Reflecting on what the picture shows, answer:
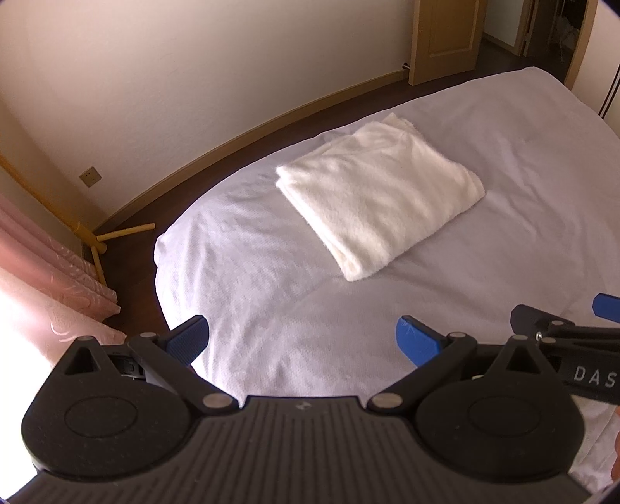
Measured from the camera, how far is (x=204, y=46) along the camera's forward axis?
923 millimetres

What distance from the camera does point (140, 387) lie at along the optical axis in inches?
2.29

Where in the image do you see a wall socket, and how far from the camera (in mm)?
(90,177), 1033 mm

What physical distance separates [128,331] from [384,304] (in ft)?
3.514

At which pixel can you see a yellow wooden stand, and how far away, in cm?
[95, 238], 101.3 cm

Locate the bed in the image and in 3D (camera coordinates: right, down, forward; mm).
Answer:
(252, 302), at (-79, 77, 412)

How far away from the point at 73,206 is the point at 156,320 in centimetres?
73.5

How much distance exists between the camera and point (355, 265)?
1.320 feet

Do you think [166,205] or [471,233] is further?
[166,205]

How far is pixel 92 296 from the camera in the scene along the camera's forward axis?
881 mm

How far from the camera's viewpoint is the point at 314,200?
43.3 centimetres

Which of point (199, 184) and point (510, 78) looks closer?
point (510, 78)

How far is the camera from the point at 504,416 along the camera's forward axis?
46mm

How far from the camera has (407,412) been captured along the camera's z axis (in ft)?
0.192

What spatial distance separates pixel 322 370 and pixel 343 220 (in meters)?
0.217

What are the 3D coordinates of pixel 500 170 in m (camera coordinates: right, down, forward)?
(0.405, -0.166, 0.488)

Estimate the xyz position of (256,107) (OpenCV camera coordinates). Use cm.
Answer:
(-25.3, -71.5, 131.0)

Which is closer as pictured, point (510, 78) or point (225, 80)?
point (510, 78)

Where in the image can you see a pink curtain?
(50, 279)

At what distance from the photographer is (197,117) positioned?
1.177 m

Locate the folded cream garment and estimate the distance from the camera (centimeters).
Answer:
[382,198], 42.8 centimeters

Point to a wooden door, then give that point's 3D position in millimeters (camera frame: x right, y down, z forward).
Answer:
(446, 39), at (921, -1390, 1354)

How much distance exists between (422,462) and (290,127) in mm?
1601
